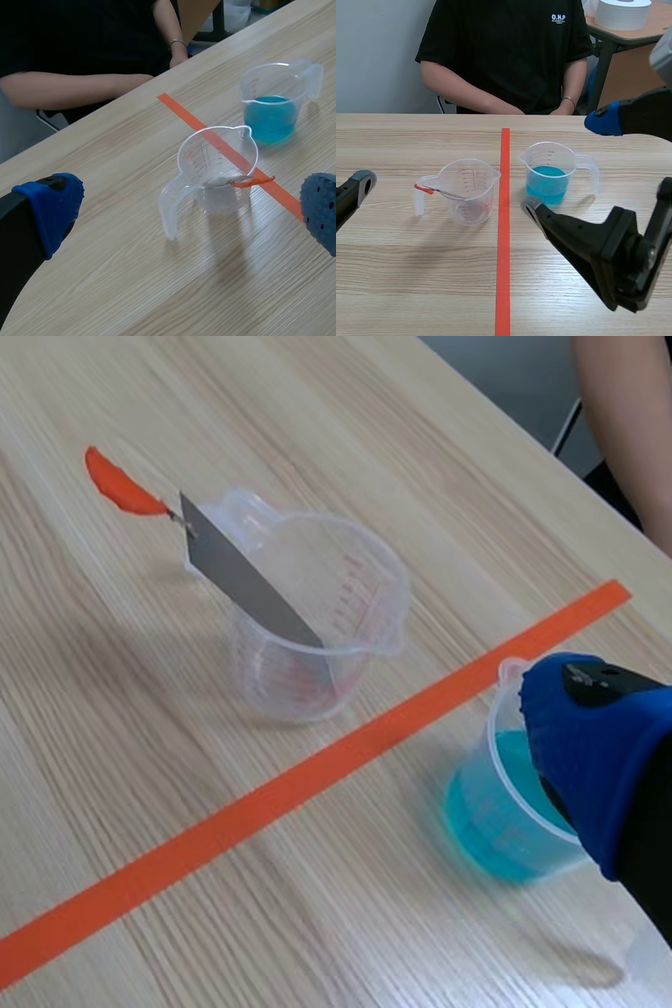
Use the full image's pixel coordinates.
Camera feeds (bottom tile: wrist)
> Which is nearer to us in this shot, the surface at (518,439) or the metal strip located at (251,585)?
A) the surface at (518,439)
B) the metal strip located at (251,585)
B) the metal strip located at (251,585)
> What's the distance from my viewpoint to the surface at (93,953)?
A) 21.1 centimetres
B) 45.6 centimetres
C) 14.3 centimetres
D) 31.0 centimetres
D) 31.0 centimetres
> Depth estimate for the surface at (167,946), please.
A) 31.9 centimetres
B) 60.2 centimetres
A) 31.9 centimetres
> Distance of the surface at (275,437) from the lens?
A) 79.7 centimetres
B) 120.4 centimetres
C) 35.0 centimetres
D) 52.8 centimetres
D) 52.8 centimetres
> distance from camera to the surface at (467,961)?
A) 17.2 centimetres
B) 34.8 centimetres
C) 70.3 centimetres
B) 34.8 centimetres
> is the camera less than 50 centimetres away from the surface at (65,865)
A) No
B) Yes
B) Yes
